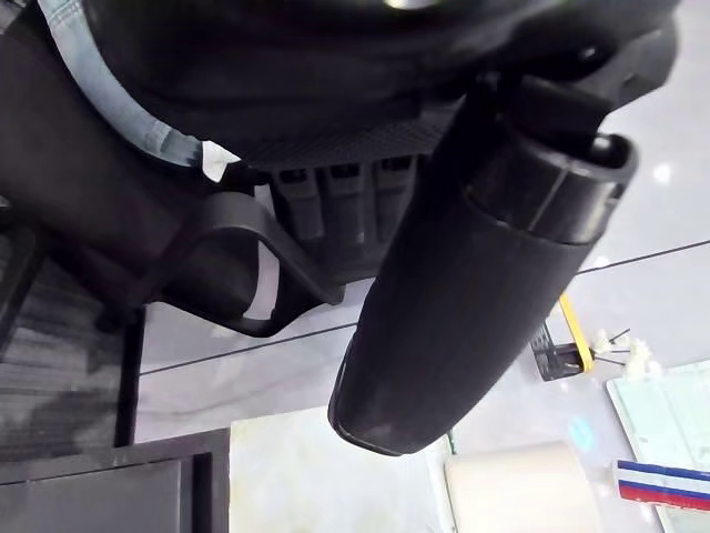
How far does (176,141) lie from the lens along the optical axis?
456 mm

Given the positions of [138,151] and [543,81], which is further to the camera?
[138,151]

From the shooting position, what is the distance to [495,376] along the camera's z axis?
0.07 metres

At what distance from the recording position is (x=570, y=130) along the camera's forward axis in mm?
43

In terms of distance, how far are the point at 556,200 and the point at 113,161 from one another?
1.700 feet

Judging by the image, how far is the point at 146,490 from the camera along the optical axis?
0.790ft

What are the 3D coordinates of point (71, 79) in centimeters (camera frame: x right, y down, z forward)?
(-34.9, -23.4, 38.6)

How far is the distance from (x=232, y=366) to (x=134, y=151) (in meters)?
0.58

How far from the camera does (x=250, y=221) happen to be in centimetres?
36.5

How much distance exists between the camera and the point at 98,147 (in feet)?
1.30

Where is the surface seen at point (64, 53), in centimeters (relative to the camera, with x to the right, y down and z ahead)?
(-34.7, -25.6, 37.3)

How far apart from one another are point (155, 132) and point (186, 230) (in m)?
0.17

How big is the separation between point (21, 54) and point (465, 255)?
0.56 m

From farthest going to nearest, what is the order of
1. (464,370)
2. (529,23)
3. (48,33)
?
(48,33)
(464,370)
(529,23)

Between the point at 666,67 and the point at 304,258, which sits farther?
the point at 304,258

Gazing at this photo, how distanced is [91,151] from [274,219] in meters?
0.23

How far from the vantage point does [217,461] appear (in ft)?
0.79

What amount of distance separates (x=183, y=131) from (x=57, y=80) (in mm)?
483

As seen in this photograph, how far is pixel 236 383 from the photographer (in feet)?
2.76

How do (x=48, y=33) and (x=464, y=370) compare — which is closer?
(x=464, y=370)

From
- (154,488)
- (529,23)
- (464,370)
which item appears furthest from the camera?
(154,488)

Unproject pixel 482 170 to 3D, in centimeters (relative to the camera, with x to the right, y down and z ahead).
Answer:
(1.5, -1.5, 4.5)

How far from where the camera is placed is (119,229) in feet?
1.40
